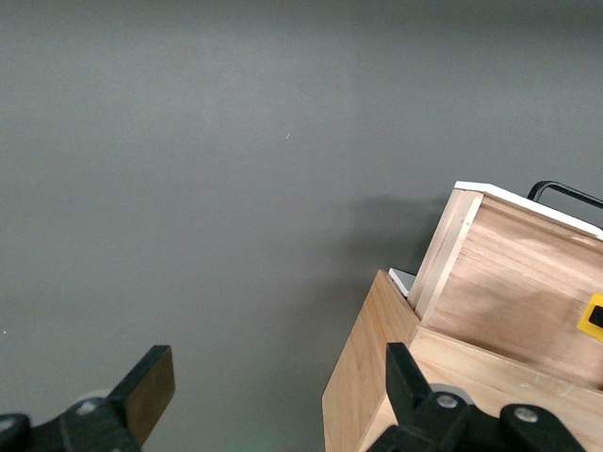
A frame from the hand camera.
Measured at the fingertips, my distance to the handle is 16 inches.
